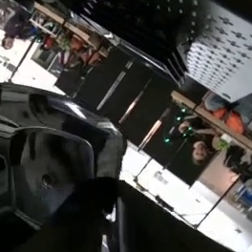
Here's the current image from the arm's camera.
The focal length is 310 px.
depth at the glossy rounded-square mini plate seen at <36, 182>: 0.13 meters
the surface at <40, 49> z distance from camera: 3.73 meters
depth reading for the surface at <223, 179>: 3.66 meters
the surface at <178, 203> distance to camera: 3.91 meters
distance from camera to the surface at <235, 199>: 4.05 meters
